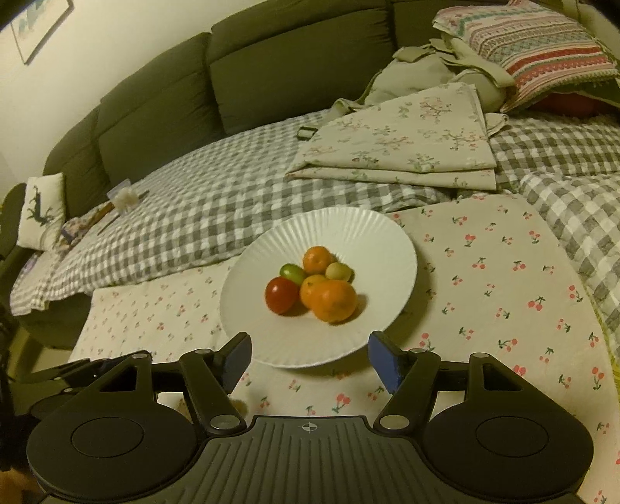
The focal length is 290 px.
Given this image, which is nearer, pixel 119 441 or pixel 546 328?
pixel 119 441

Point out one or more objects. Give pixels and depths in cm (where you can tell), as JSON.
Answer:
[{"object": "red fruit", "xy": [281, 294], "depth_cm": 29.2}, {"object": "white ribbed plate", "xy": [371, 236], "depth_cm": 31.8}, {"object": "striped pillow", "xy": [538, 46]}, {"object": "cherry-print cloth", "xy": [495, 279], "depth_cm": 24.1}]

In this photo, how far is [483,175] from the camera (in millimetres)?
310

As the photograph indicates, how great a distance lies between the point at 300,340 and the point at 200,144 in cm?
81.2

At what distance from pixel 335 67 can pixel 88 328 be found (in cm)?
86.1

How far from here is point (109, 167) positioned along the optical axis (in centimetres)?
91.6

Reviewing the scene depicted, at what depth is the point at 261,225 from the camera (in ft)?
1.33

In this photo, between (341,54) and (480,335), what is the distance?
2.464 feet

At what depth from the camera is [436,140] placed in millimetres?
377

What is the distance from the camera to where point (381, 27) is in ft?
1.85

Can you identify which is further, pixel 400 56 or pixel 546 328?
pixel 400 56

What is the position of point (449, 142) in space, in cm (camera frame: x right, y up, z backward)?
(20.3, 18.5, -36.0)

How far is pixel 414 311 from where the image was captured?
0.27 m

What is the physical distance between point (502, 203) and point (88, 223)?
3.865 feet

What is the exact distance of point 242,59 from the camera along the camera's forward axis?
694 millimetres

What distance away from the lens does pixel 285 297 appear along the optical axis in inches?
11.51

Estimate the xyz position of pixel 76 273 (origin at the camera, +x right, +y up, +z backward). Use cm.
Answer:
(-59.1, -1.3, -55.1)

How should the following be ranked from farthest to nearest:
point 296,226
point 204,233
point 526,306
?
point 204,233 → point 296,226 → point 526,306
